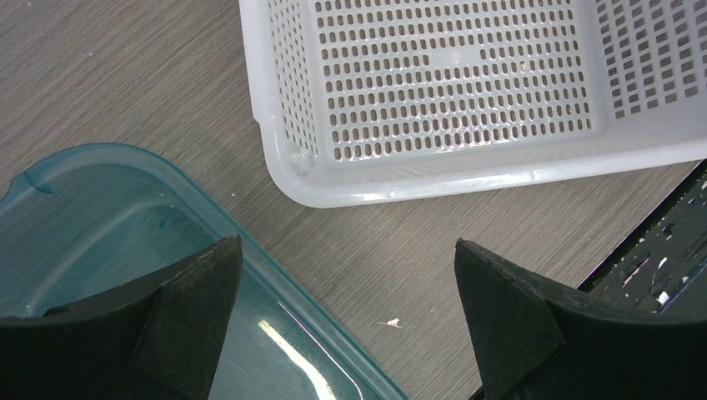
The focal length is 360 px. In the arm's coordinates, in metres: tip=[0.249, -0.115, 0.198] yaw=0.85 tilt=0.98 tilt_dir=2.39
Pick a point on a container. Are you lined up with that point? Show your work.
Container: at (109, 216)
Spot straight below the gripper: (342, 243)
Error right in the picture ~ -0.208 m
Error up in the picture ~ 0.023 m
Picture right, in the arm's axes = (cos(yaw), sin(yaw)) = (cos(0.85), sin(0.85)) = (0.660, 0.751)
Picture up, in the arm's axes = (-sin(yaw), cos(yaw)) = (-0.751, 0.660)
Move = error right * picture right + error up * picture up = -0.208 * (0.660, 0.751) + 0.023 * (-0.751, 0.660) = (-0.155, -0.141) m
Goal = tip + move = (0.249, -0.115) + (-0.155, -0.141) = (0.094, -0.256) m
Length of the move = sqrt((-0.155)**2 + (-0.141)**2) = 0.210 m
Lined up (within 0.02 m)? 0.210 >= 0.02, so no
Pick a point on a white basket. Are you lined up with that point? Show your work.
White basket: at (425, 99)
Spot straight below the gripper: (342, 243)
Error right in the picture ~ 0.079 m
Error up in the picture ~ 0.136 m
Picture right, in the arm's axes = (cos(yaw), sin(yaw)) = (cos(0.85), sin(0.85)) = (0.660, 0.751)
Picture up, in the arm's axes = (-sin(yaw), cos(yaw)) = (-0.751, 0.660)
Move = error right * picture right + error up * picture up = 0.079 * (0.660, 0.751) + 0.136 * (-0.751, 0.660) = (-0.050, 0.149) m
Goal = tip + move = (0.249, -0.115) + (-0.050, 0.149) = (0.199, 0.034) m
Length of the move = sqrt((-0.050)**2 + 0.149**2) = 0.157 m
Lined up (within 0.02 m)? 0.157 >= 0.02, so no
